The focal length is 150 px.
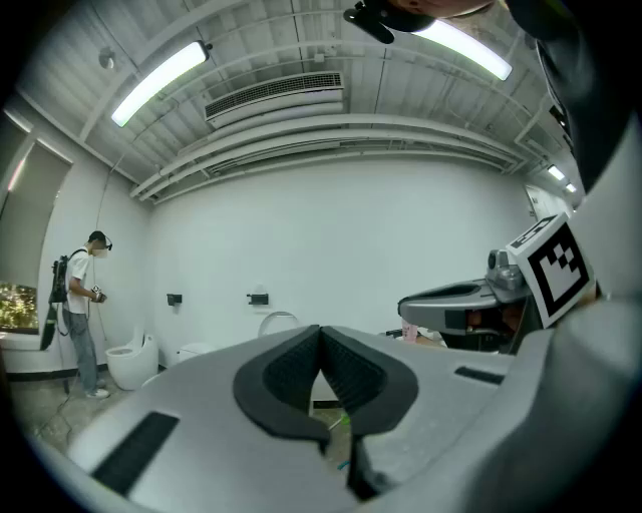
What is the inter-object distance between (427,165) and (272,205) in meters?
2.04

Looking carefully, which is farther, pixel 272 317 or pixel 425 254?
pixel 425 254

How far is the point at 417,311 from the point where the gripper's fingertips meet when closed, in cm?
10.1

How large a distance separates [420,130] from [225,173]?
246.5 centimetres

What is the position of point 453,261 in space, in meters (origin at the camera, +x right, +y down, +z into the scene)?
(1.400, 0.066, 1.264)

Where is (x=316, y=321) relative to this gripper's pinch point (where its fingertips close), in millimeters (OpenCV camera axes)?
(-30, 521, 1129)

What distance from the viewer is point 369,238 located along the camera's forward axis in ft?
4.54

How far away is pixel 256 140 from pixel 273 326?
1836 mm

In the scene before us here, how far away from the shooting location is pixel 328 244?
1.40m

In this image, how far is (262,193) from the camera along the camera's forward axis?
1617 millimetres

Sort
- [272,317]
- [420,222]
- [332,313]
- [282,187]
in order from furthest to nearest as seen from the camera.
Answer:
[282,187]
[420,222]
[332,313]
[272,317]

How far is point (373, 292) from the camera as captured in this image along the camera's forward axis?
126.2 cm

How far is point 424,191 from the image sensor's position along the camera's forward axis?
4.844ft

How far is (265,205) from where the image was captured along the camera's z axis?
5.144 ft

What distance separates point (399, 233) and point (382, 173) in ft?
2.52

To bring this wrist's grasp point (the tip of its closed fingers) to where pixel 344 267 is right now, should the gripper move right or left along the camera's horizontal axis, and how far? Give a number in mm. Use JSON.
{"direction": "right", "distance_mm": 221}

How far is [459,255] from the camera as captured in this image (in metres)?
1.27

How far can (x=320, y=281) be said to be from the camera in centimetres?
132.2

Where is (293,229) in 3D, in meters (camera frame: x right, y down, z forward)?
(-0.252, -0.245, 1.466)

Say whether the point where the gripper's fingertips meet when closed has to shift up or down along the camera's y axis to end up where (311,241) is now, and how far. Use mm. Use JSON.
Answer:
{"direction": "up", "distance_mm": 175}

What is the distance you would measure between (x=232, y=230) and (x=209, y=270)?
505 millimetres

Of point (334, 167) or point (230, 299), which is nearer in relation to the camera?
point (230, 299)

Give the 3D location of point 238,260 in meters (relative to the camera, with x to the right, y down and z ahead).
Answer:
(-0.825, 0.054, 1.439)

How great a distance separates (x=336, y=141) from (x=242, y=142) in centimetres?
106.0

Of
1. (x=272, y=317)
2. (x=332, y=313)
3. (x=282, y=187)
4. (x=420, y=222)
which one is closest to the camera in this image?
(x=272, y=317)

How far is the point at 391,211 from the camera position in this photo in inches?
56.64
